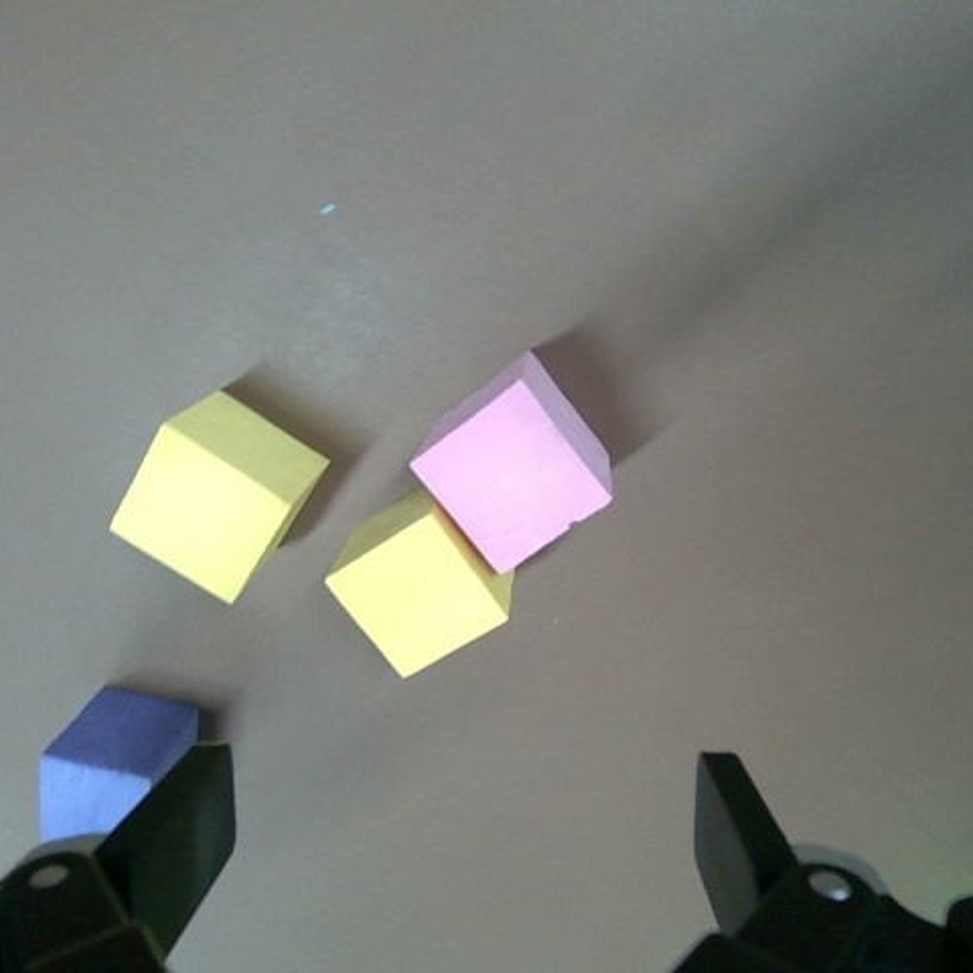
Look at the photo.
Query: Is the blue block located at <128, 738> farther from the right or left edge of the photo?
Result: right
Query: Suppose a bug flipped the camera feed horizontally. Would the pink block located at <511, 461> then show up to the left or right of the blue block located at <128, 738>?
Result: left
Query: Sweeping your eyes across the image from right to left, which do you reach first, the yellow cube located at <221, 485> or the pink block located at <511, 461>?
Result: the pink block
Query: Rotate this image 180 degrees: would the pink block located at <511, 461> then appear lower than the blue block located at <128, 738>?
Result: yes
